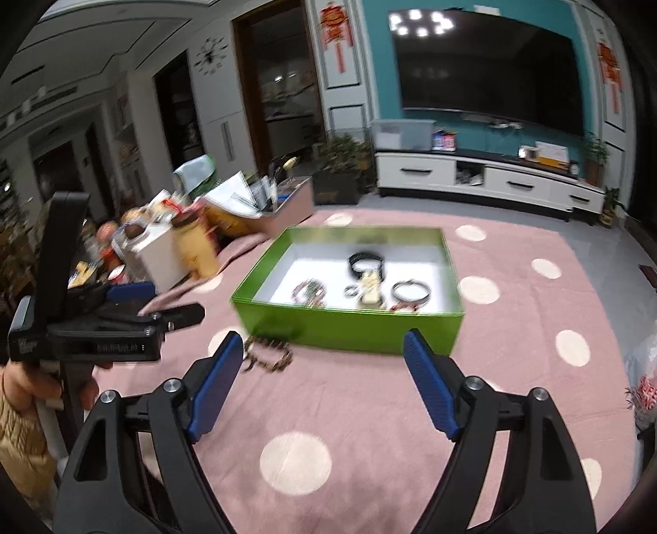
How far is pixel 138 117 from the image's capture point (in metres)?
2.36

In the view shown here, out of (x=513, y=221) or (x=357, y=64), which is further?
(x=357, y=64)

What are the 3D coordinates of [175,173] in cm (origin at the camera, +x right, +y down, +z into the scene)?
(-40.1, -24.9, 56.1)

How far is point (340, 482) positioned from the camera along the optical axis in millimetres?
169

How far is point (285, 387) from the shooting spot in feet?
0.88

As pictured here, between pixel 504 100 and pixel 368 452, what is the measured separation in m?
2.24

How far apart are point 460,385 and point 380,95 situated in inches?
88.16

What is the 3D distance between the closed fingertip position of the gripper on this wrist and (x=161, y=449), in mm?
98

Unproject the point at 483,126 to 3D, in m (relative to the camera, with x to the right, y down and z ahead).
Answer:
(1.272, -1.125, 1.506)

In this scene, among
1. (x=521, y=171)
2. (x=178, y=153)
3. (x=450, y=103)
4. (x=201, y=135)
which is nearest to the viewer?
(x=521, y=171)

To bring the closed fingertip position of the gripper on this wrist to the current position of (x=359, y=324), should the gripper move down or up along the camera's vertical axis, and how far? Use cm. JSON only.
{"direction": "down", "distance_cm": 2.6}

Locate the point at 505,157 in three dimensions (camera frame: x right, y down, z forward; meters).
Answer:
(1.373, -0.826, 1.424)

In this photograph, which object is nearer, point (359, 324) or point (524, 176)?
point (359, 324)

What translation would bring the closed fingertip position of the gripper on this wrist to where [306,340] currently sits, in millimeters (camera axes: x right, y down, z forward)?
(-24, 56, 178)

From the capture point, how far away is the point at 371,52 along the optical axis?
1495 millimetres

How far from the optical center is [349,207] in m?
1.88

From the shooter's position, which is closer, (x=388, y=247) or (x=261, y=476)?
(x=261, y=476)

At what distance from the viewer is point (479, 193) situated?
1.57 metres

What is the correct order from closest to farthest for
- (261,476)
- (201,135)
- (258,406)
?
(261,476)
(258,406)
(201,135)

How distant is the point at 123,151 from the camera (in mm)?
2834

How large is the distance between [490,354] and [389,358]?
13.4 cm

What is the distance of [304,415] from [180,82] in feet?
14.80

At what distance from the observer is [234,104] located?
7.349ft

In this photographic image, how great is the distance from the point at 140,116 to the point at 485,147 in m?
4.17

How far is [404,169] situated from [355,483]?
1.90m

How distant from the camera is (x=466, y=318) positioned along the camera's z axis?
0.31m

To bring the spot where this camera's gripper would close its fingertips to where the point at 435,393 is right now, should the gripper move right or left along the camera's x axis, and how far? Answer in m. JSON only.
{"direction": "right", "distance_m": 0.040}
